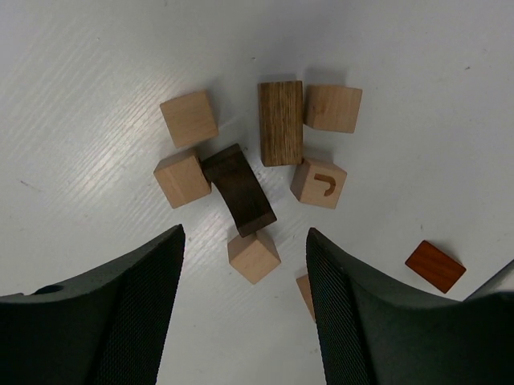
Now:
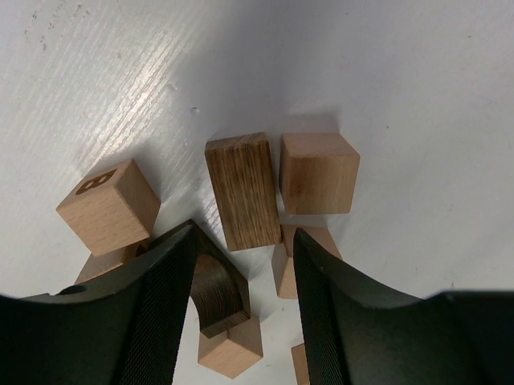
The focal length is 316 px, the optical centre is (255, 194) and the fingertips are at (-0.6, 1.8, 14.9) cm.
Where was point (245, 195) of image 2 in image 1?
[282, 119]
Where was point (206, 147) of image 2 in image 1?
[259, 82]
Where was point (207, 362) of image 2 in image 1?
[237, 262]
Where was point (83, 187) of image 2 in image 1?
[175, 98]
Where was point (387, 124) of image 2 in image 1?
[376, 86]
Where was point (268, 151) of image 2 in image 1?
[301, 89]
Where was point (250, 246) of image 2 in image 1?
[280, 163]
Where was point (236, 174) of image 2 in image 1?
[279, 102]
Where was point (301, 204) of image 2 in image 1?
[323, 121]
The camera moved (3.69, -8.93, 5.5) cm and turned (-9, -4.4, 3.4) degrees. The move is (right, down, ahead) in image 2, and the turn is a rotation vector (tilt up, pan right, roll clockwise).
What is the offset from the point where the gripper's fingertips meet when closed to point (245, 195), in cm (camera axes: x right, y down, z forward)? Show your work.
Match in image 1: (282, 119)
Lens distortion: small
Without the rotation = (282, 119) rotated by (9, 4.4, -3.4) degrees = (302, 61)
Shift in y = 61 - 195 = -134 px
Pixels from centre = 61 - 194 = -133 px
Depth = (focal length * move down - pixels from centre * move ahead) / shift = (316 * (-8.93) - (-133) * 5.5) / (-134) = (-2821.88 - (-731.5)) / (-134) = -2090.38 / (-134) = 15.6 cm
Right of the camera = (x - centre x) * depth / focal length = (245 - 255) * 15.6 / 316 = -0.5 cm
Down from the camera = (y - centre y) * depth / focal length = (195 - 194) * 15.6 / 316 = 0.0 cm
Offset = (right, down, depth) - fingertips = (-0.5, 0.0, 15.6) - (-0.6, 1.8, 14.9) = (0.1, -1.8, 0.7) cm
Would the fingertips close on that exact spot? no
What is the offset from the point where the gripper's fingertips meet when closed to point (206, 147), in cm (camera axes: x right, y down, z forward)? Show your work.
Match in image 1: (259, 82)
Lens distortion: small
Without the rotation = (259, 82) rotated by (9, 4.4, -3.4) degrees = (276, 21)
Shift in y = 21 - 147 = -126 px
Pixels from centre = 21 - 194 = -173 px
Depth = (focal length * move down - pixels from centre * move ahead) / shift = (316 * (-8.93) - (-173) * 5.5) / (-126) = (-2821.88 - (-951.5)) / (-126) = -1870.38 / (-126) = 14.8 cm
Right of the camera = (x - centre x) * depth / focal length = (206 - 255) * 14.8 / 316 = -2.3 cm
Down from the camera = (y - centre y) * depth / focal length = (147 - 194) * 14.8 / 316 = -2.2 cm
Offset = (right, down, depth) - fingertips = (-2.3, -2.2, 14.8) - (-0.6, 1.8, 14.9) = (-1.7, -4.0, -0.1) cm
Would the fingertips close on that exact spot? no
